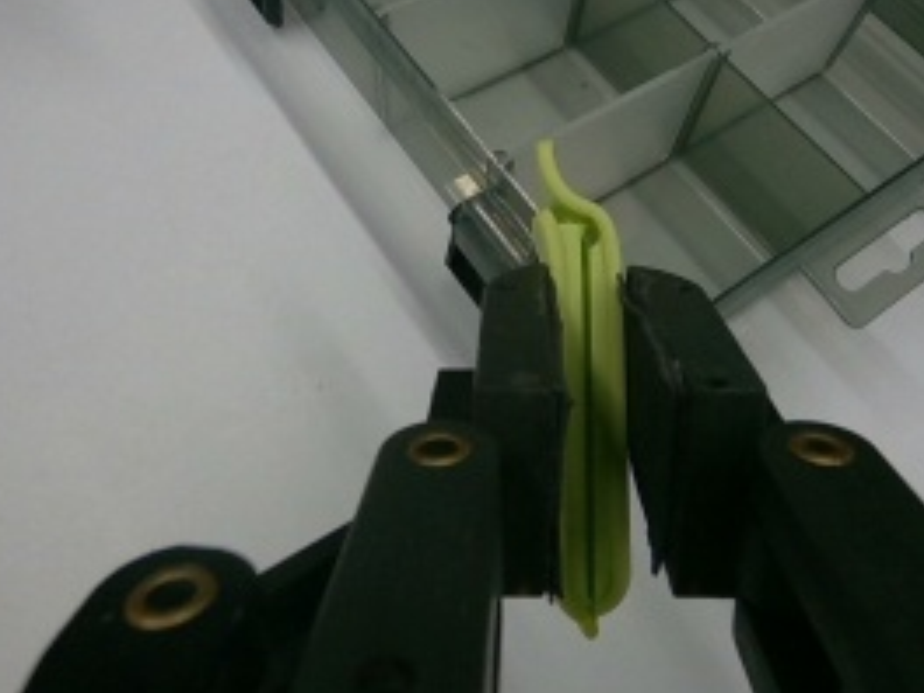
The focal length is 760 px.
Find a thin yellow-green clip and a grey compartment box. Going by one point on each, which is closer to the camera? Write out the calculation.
Thin yellow-green clip: pixel (579, 250), depth: about 8.9 cm
Grey compartment box: pixel (764, 33), depth: about 18.4 cm
Depths: 8.9 < 18.4
Closer to the camera: thin yellow-green clip
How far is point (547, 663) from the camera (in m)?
0.150
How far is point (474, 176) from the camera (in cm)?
16.1
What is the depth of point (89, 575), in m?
0.149
